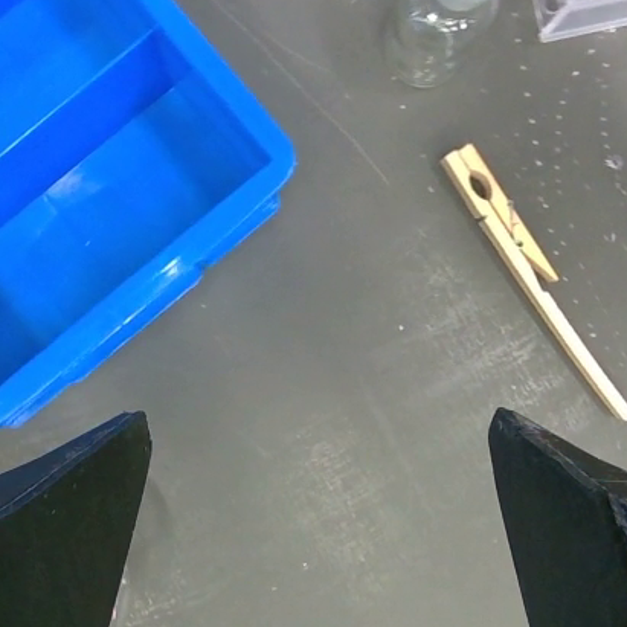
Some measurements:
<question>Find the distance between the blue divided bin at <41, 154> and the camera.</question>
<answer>roughly 27.8 centimetres</answer>
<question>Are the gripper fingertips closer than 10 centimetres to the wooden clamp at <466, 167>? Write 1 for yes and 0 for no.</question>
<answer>0</answer>
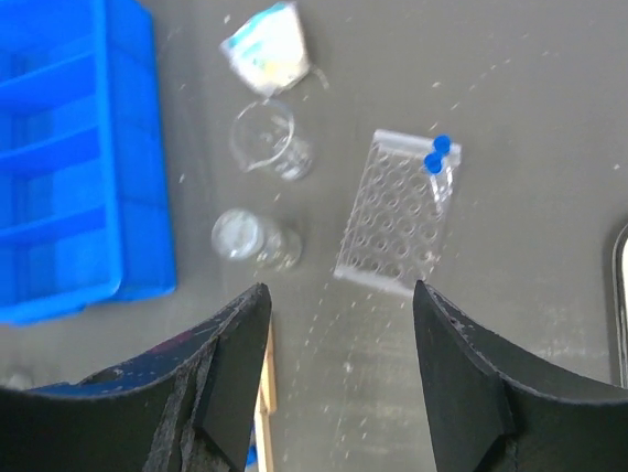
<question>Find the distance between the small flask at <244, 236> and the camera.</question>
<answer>roughly 33.2 centimetres</answer>
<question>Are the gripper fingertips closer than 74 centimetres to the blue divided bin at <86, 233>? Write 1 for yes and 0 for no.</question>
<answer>1</answer>
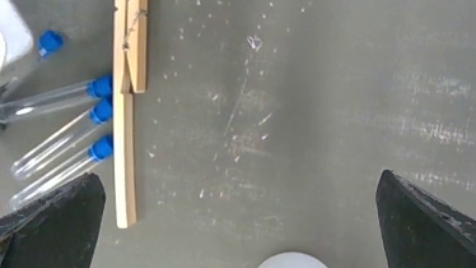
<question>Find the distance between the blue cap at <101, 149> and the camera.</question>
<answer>roughly 32.2 centimetres</answer>
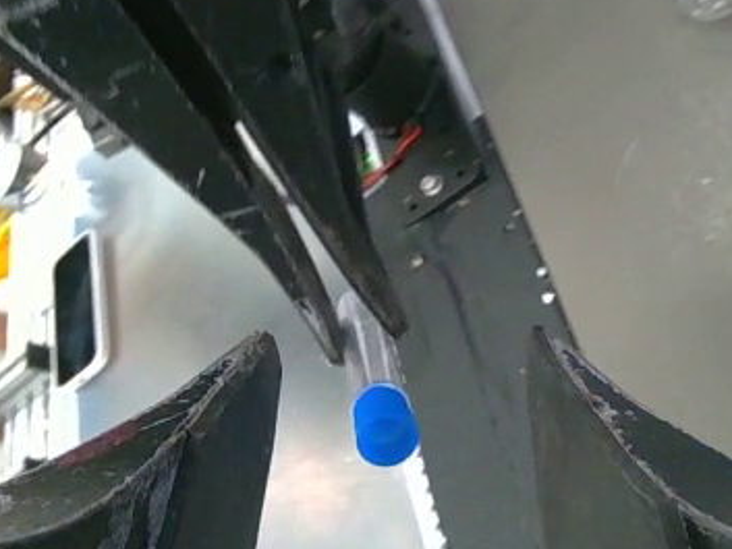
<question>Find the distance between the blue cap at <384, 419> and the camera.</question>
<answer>roughly 16.8 centimetres</answer>
